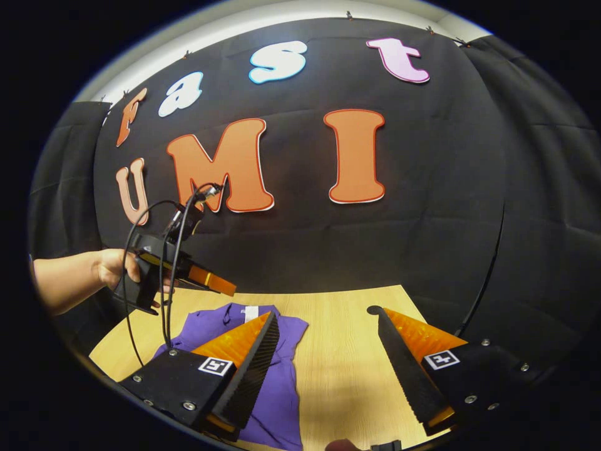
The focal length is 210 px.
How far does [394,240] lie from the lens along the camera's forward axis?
0.590 m

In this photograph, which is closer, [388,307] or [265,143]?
[265,143]

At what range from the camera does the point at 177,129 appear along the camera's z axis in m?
0.495

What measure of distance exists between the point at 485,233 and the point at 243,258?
88.9cm

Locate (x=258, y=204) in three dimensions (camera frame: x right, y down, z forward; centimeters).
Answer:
(-11.8, -6.7, 55.9)

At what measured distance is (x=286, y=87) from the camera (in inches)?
16.78

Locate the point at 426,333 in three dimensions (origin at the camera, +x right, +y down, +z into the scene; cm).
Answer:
(7.2, 7.2, 8.5)

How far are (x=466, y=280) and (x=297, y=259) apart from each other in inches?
27.20

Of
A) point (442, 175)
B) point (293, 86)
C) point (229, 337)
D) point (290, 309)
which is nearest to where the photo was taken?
point (229, 337)

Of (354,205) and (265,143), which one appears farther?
(354,205)

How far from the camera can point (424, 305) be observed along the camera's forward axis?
0.667 metres

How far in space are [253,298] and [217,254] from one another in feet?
0.780

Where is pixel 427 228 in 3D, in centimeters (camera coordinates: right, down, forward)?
(40.2, 0.8, 55.1)

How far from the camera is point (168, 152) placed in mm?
515

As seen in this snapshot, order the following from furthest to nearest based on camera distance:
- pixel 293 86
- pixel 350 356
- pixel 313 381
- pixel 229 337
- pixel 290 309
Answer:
pixel 290 309
pixel 293 86
pixel 350 356
pixel 313 381
pixel 229 337

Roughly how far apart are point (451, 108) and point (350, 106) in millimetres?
330

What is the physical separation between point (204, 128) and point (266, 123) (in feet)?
0.656

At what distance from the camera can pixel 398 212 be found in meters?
0.546

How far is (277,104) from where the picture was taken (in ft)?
1.472

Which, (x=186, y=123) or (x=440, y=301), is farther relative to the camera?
(x=440, y=301)

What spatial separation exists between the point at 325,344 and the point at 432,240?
19.58 inches

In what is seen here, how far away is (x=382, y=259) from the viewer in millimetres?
627

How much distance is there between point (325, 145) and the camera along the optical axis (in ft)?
1.580
